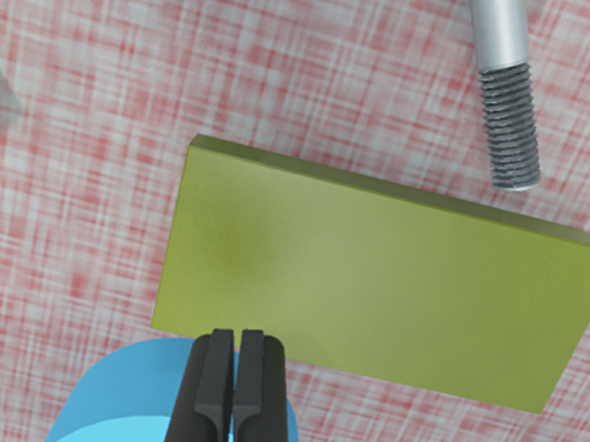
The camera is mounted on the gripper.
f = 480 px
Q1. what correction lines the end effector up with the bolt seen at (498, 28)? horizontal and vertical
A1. right: 7.8 cm and up: 9.5 cm

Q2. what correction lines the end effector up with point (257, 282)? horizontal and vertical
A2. right: 0.4 cm and up: 0.9 cm

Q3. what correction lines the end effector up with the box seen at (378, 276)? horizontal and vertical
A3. right: 4.8 cm and up: 1.2 cm

